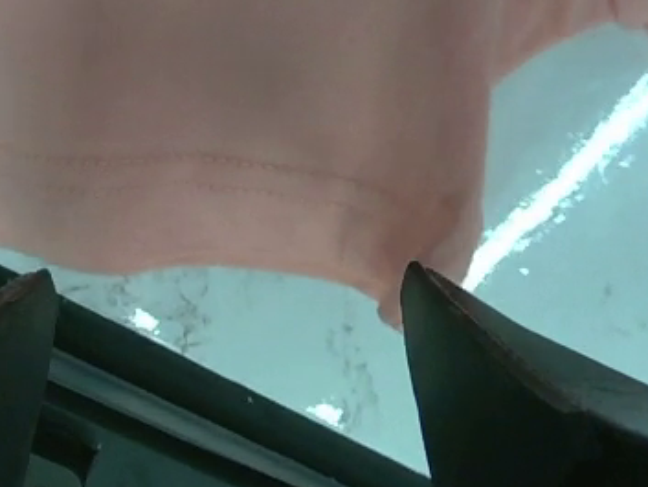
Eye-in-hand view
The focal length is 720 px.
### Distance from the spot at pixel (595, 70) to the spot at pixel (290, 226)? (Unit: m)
approx 0.076 m

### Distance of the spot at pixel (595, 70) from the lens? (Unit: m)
Estimated at 0.163 m.

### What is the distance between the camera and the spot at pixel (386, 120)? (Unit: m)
Somewhere near 0.162 m.

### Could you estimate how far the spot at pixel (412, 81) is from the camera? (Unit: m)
0.157 m, roughly.

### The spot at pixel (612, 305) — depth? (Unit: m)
About 0.200 m from the camera.

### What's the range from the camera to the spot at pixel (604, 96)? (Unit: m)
I'd say 0.167 m.

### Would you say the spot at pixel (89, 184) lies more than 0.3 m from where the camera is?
no

